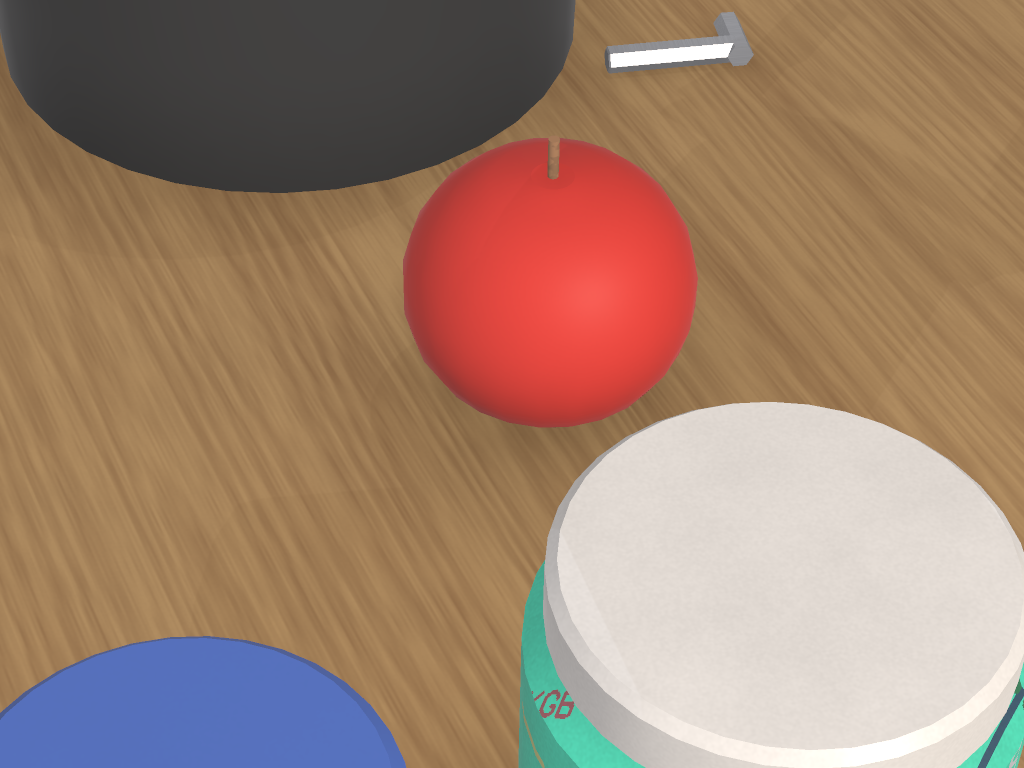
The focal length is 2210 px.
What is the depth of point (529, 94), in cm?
60.8
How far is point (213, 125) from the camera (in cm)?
56.9
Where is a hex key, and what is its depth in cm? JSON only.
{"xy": [684, 50], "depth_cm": 62.3}
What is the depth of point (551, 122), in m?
0.608
